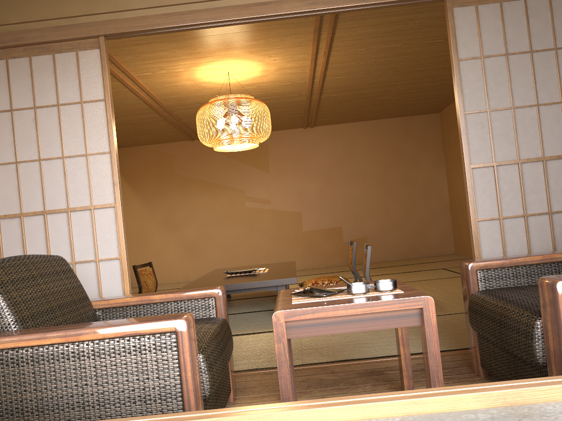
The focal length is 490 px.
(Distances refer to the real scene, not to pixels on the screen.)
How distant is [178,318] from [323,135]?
24.3 feet

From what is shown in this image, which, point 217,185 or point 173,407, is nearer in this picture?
point 173,407

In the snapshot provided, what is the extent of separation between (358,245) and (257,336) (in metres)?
5.24

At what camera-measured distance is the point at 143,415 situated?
4.91ft

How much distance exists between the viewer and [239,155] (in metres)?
8.63

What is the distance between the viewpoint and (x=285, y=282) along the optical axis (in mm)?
4007

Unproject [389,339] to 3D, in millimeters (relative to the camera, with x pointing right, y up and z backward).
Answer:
(688, -755, -3089)

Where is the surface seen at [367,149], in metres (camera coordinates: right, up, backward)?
(1.53, 1.25, -8.58)

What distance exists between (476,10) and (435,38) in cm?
234

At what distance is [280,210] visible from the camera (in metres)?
8.60

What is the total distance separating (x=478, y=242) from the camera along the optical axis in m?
2.64

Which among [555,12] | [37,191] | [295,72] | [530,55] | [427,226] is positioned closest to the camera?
[530,55]

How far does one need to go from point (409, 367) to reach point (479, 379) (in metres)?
0.38

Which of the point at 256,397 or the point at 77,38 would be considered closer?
the point at 256,397

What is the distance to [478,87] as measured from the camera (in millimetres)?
3303

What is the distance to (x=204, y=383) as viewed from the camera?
1617 millimetres

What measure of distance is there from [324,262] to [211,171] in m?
2.56

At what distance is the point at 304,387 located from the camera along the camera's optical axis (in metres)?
2.33

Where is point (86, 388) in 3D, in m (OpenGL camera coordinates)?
(-0.60, -0.52, -1.50)

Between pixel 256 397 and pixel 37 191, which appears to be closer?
pixel 256 397

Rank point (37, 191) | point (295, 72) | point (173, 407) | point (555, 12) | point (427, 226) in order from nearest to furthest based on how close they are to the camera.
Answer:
point (173, 407)
point (37, 191)
point (555, 12)
point (295, 72)
point (427, 226)

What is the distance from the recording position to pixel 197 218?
8639 millimetres

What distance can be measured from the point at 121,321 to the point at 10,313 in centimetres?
41
